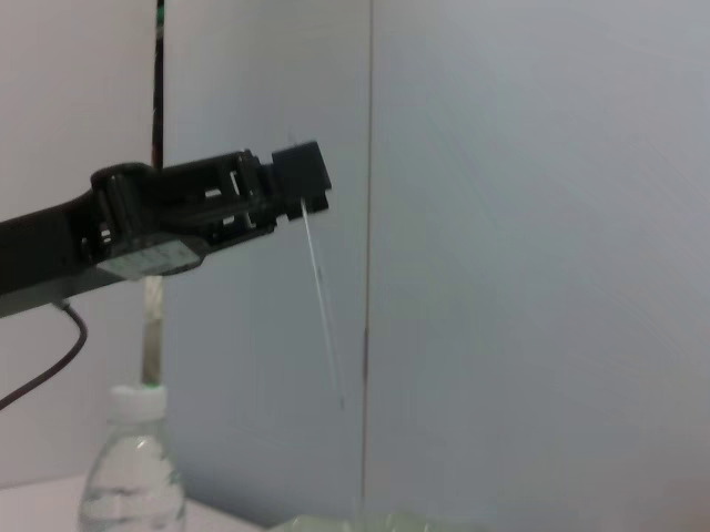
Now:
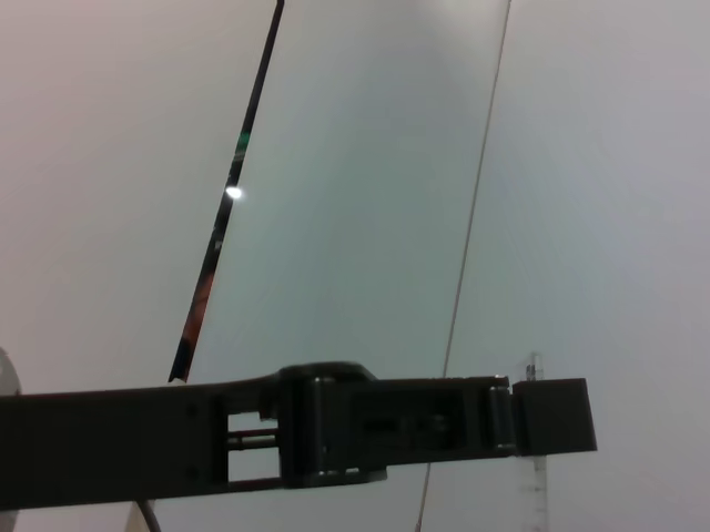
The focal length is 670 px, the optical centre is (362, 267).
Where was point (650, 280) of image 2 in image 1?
[517, 88]
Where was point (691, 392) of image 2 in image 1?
[554, 177]
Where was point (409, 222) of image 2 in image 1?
[320, 72]
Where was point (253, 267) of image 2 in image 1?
[194, 141]
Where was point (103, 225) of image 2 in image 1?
[45, 127]
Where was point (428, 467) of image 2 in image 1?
[368, 281]
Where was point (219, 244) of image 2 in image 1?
[159, 125]
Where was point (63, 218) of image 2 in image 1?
[7, 128]
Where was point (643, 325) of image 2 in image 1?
[515, 128]
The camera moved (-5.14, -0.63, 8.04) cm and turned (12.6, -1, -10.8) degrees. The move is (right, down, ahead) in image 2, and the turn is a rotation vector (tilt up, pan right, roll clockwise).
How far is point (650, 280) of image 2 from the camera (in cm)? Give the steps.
Same point in image 1: (517, 88)
Lens distortion: small
With the camera's turn undone = (517, 88) rotated by (-12.6, 1, 10.8) degrees = (541, 270)
Disparity in x = 541 - 650 = -109 px
Pixels from centre = 541 - 362 = 179 px
Depth = (focal length × move right - pixels from centre × move ahead) / disparity = (670 × (-5.14) - 179 × 8.04) / (-109) = (-3443.8 - 1439.16) / (-109) = -4882.96 / (-109) = 44.8 cm
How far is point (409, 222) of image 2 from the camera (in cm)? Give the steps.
Same point in image 1: (320, 72)
Lens distortion: small
With the camera's turn undone = (320, 72) rotated by (-12.6, 1, 10.8) degrees = (355, 221)
Disparity in x = 355 - 409 = -54 px
Pixels from centre = 355 - 362 = -7 px
Depth = (focal length × move right - pixels from centre × move ahead) / disparity = (670 × (-5.14) - (-7) × 8.04) / (-54) = (-3443.8 - (-56.28)) / (-54) = -3387.52 / (-54) = 62.7 cm
